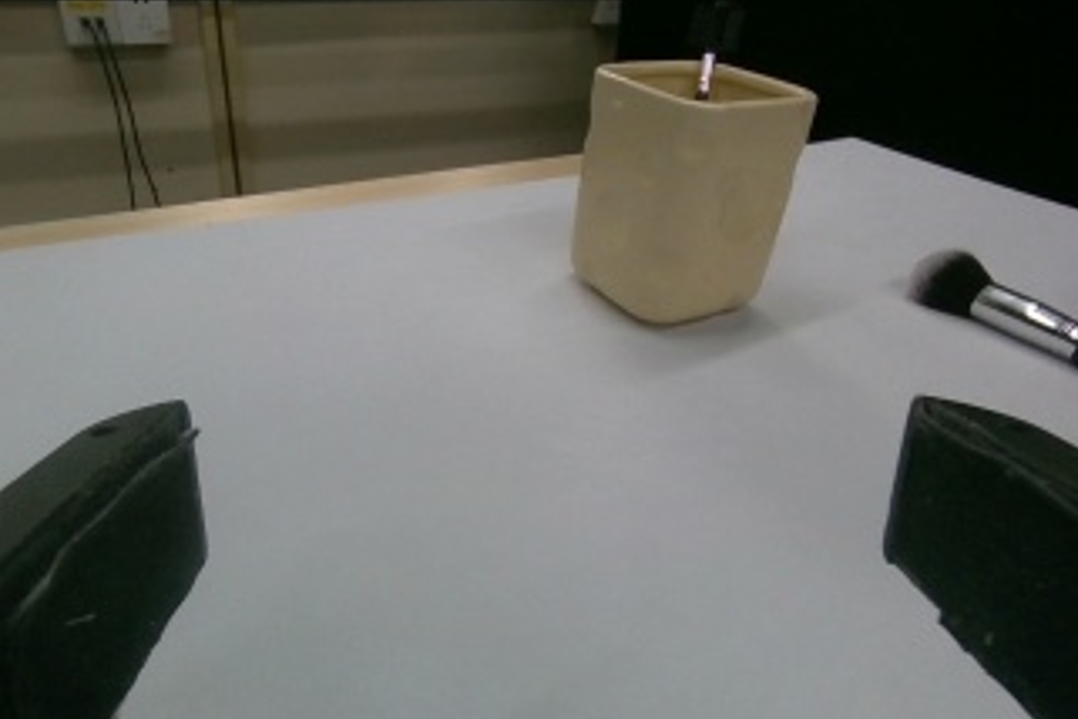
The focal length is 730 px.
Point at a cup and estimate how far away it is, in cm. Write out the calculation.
Position in the image: (690, 159)
Endpoints: (666, 324), (703, 102)
Span in pixels = sqrt((703 - 666)^2 + (324 - 102)^2) = 225 px
Real span: about 10.2 cm
Distance = focal length * real span / span in pixels = 730 * 10.2 / 225 = 33.1 cm
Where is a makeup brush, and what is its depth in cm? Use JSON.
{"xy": [952, 287], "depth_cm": 38.6}
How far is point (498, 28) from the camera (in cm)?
166.2
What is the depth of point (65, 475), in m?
0.07
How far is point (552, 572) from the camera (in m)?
0.23
